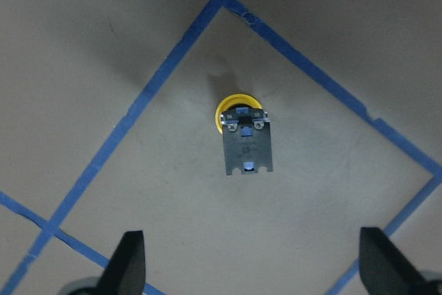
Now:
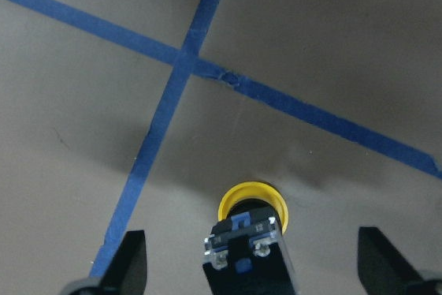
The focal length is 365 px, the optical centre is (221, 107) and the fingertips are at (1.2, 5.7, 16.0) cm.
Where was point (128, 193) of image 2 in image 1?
[153, 82]
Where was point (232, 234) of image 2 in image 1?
[240, 115]
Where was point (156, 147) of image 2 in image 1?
[183, 53]
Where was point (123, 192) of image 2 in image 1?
[150, 80]
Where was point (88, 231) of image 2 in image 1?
[117, 103]
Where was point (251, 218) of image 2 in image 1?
[250, 110]
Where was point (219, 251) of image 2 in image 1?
[230, 122]
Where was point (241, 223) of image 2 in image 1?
[242, 112]
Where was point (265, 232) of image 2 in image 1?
[260, 117]
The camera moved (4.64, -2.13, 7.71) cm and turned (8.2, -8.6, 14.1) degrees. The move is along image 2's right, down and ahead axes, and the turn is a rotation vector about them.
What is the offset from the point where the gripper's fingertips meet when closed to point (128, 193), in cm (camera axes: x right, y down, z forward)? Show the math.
In image 1: (153, 82)
Lens distortion: small
With the camera's turn undone = (153, 82) rotated by (-8.2, 8.6, -14.1) degrees = (210, 144)
Shift in x = 210 - 128 = 82 px
Pixels from centre = 210 - 221 = -11 px
Depth = (focal length · move right - pixels from centre · move ahead) / shift = (365 · 4.64 - (-11) · 7.71) / 82 = (1693.6 - (-84.81)) / 82 = 1778.41 / 82 = 21.7 cm
Right of the camera = (x - centre x) · depth / focal length = (128 - 221) · 21.7 / 365 = -5.5 cm
Down from the camera = (y - centre y) · depth / focal length = (193 - 107) · 21.7 / 365 = 5.1 cm
From the fingertips = (right, down, depth) - fingertips = (-5.5, 5.1, 21.7) - (1.2, 5.7, 16.0) = (-6.7, -0.6, 5.7) cm
If I closed now, would that point be between the fingertips? no
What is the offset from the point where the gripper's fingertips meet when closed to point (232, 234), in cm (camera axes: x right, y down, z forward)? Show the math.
In image 1: (240, 115)
Lens distortion: small
With the camera's turn undone = (240, 115) rotated by (-8.2, 8.6, -14.1) degrees = (304, 156)
Shift in y = 156 - 234 = -78 px
Pixels from centre = 156 - 107 = 49 px
Depth = (focal length · move down - pixels from centre · move ahead) / shift = (365 · (-2.13) - 49 · 7.71) / (-78) = (-777.45 - 377.79) / (-78) = -1155.24 / (-78) = 14.8 cm
Right of the camera = (x - centre x) · depth / focal length = (232 - 221) · 14.8 / 365 = 0.4 cm
Down from the camera = (y - centre y) · depth / focal length = (234 - 107) · 14.8 / 365 = 5.1 cm
From the fingertips = (right, down, depth) - fingertips = (0.4, 5.1, 14.8) - (1.2, 5.7, 16.0) = (-0.8, -0.6, -1.2) cm
If I closed now, would that point be between the fingertips? yes
